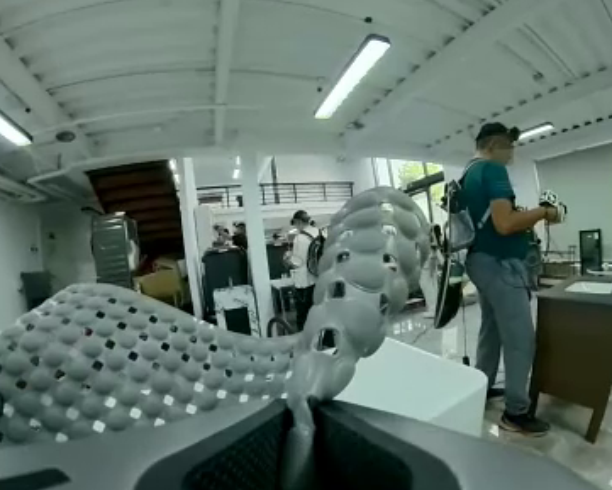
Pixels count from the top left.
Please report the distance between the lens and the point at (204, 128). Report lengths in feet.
9.7ft
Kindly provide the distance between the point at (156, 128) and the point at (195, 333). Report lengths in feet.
10.8ft
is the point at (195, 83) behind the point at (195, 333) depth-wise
Yes
